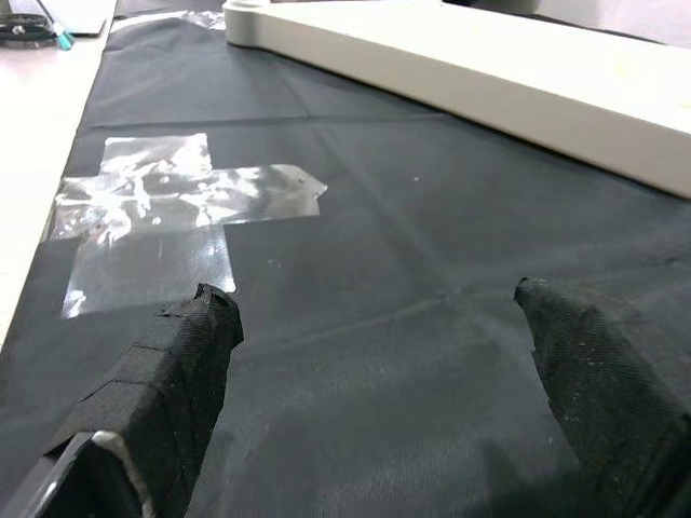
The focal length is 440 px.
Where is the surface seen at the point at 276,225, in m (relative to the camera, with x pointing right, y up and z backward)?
(-0.035, 0.016, -0.213)

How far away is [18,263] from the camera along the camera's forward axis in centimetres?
18.1

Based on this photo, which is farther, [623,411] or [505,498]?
[505,498]

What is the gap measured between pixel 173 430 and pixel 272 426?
0.069 metres

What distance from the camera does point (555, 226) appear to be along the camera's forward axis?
232 mm

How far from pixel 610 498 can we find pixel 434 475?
6.1cm

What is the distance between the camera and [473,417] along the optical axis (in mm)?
143

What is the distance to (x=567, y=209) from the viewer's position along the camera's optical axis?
9.61 inches

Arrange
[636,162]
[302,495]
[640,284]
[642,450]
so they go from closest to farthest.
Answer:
[642,450] → [302,495] → [640,284] → [636,162]

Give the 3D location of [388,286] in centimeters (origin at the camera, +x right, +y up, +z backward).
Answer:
(1.6, -1.2, -18.7)

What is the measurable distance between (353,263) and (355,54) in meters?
0.232

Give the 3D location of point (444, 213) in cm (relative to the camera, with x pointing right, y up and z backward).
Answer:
(5.0, 2.4, -23.4)

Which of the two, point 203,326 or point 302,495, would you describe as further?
point 302,495

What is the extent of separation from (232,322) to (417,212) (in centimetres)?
15.1

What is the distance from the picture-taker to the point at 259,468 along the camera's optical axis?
124 millimetres

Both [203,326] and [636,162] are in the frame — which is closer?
[203,326]

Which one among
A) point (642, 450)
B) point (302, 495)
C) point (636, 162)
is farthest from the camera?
point (636, 162)

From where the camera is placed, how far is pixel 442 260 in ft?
0.664

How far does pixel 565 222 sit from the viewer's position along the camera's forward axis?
0.235 meters

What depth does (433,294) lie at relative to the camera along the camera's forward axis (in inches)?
7.27

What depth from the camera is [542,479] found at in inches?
5.09

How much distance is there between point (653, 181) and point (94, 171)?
318mm

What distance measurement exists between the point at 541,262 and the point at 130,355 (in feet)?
0.608
